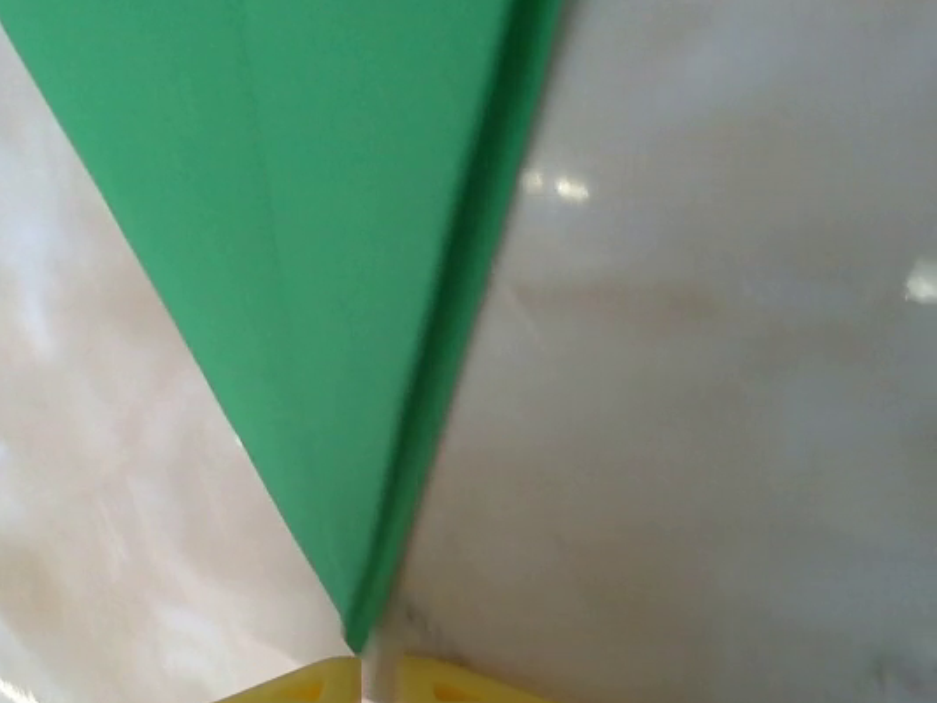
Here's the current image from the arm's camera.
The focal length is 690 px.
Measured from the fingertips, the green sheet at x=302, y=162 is 7 cm away.
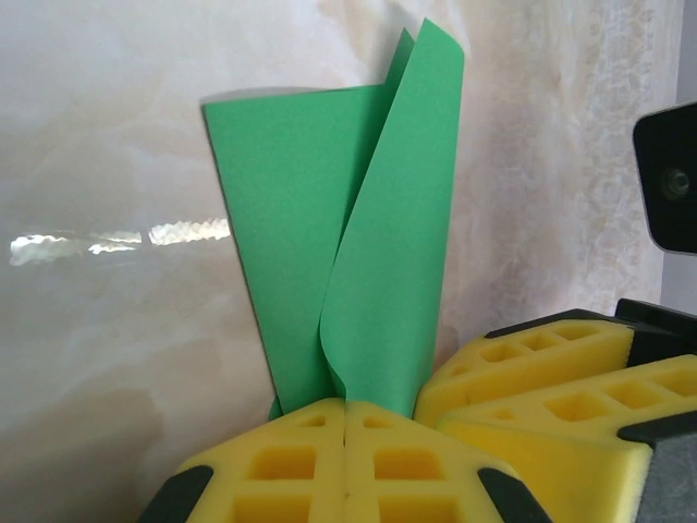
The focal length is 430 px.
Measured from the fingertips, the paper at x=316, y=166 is 5 cm away.
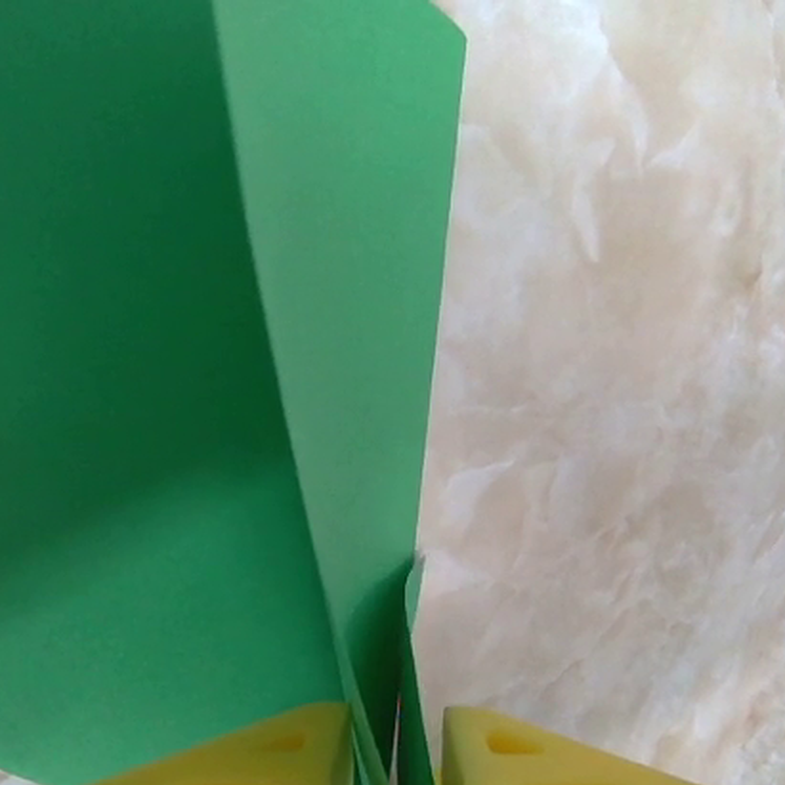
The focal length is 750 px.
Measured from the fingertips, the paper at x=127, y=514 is 5 cm away.
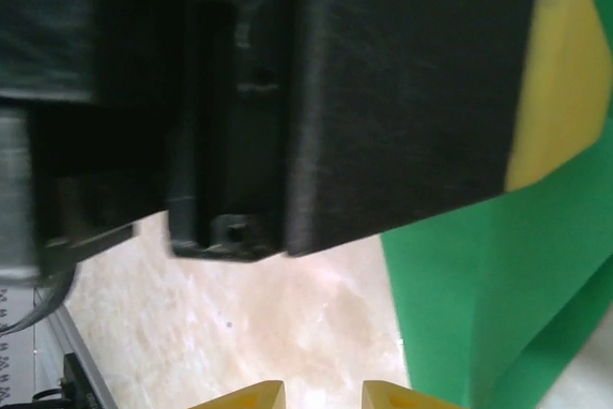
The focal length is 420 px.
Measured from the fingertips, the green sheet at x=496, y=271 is 6 cm away.
